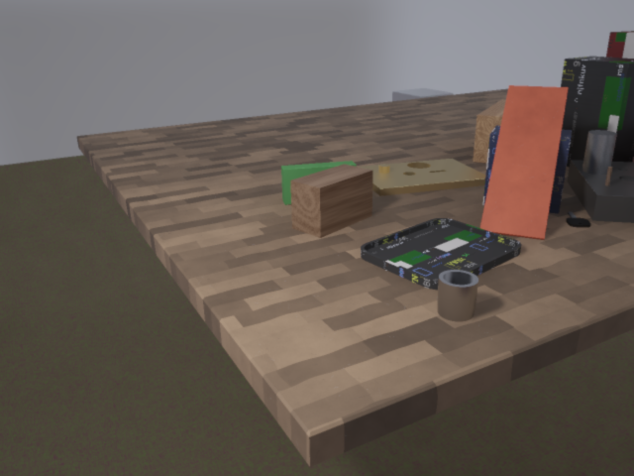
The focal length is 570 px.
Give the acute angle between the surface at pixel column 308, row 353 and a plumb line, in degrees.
90
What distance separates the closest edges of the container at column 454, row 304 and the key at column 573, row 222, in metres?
0.274
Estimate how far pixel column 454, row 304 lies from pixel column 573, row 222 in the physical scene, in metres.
0.314
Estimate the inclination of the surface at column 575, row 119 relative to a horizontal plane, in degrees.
90
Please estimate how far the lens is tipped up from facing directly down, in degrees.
68
